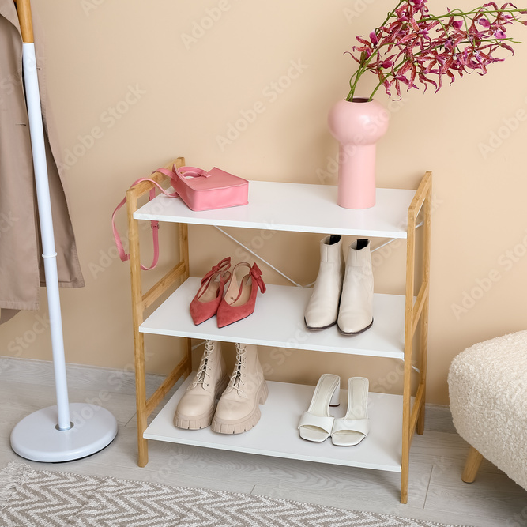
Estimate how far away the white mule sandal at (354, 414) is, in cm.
206.1
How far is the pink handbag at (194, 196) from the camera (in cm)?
192.2
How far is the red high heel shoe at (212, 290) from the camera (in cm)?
210.2
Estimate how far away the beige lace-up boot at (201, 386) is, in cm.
212.5
